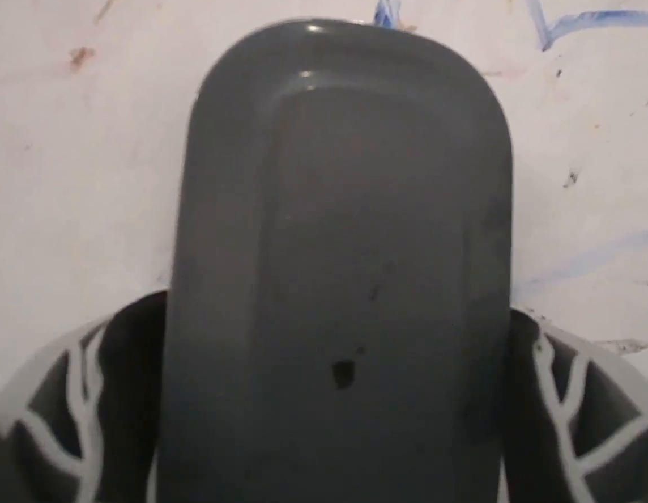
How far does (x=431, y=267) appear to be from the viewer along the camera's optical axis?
0.317 ft

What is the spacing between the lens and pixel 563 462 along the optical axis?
0.245 ft

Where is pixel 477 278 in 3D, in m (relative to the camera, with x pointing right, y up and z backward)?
(0.028, -0.005, -0.100)

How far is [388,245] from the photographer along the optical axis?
0.09 metres

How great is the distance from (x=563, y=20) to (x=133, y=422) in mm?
122

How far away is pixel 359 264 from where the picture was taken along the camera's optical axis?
9.4 centimetres

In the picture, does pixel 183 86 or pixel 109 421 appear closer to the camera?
pixel 109 421

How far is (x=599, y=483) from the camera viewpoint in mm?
74

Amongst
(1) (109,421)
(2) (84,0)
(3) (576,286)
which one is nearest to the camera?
(1) (109,421)

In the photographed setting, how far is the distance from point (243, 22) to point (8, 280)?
0.07 m

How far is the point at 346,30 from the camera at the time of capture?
0.09m

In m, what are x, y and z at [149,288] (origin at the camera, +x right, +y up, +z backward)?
(-0.033, -0.008, -0.107)

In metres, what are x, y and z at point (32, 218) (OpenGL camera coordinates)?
(-0.055, 0.005, -0.102)

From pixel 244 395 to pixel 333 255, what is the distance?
0.03 meters

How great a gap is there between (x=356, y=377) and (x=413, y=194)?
0.03m

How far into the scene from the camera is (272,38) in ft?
0.29

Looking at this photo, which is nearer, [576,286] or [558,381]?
[558,381]

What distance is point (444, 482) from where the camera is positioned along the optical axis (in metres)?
0.10

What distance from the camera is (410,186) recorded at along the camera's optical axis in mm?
95

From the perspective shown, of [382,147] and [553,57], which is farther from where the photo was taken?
[553,57]

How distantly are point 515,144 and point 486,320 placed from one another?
4.3 cm

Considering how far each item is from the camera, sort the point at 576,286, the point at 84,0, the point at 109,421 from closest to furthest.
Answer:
1. the point at 109,421
2. the point at 84,0
3. the point at 576,286

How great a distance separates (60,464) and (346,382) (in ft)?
0.15
